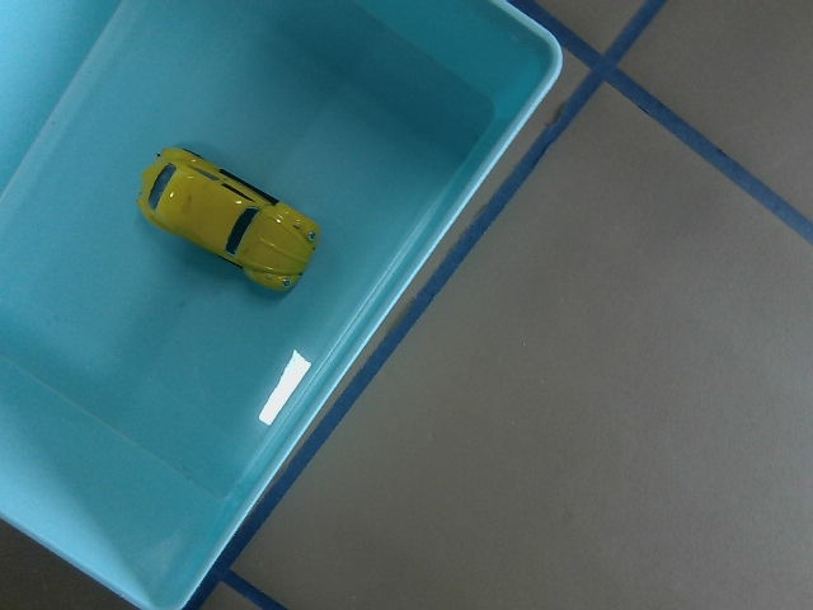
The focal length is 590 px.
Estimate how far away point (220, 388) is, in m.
0.373
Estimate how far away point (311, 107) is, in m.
0.356
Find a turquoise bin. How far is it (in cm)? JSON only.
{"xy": [165, 380], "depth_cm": 37.2}
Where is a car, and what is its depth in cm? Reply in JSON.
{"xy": [191, 197], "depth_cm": 32.1}
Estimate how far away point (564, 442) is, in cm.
37.8
